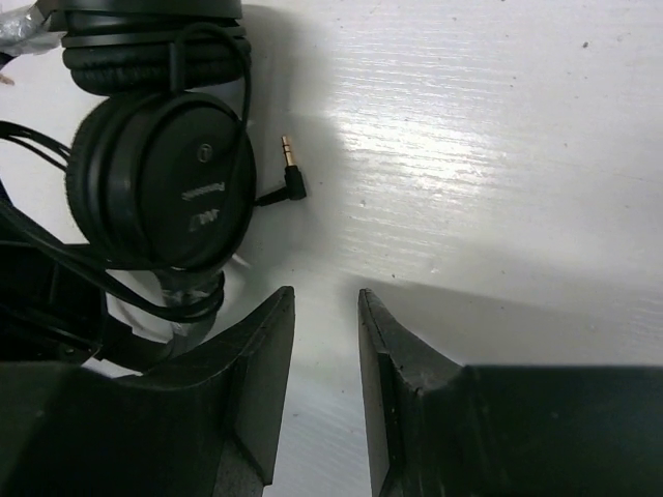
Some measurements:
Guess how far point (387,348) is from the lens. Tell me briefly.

Its depth is about 8.9 cm.

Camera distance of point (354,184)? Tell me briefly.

Maybe 16.5 cm.

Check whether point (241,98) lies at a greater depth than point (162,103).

yes

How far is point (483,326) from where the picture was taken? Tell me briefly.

The depth is 14.9 cm.

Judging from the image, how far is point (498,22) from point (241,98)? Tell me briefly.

About 10.9 cm.

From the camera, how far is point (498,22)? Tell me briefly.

13.3 cm or so.

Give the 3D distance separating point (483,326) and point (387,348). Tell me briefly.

Around 7.4 cm, point to point.

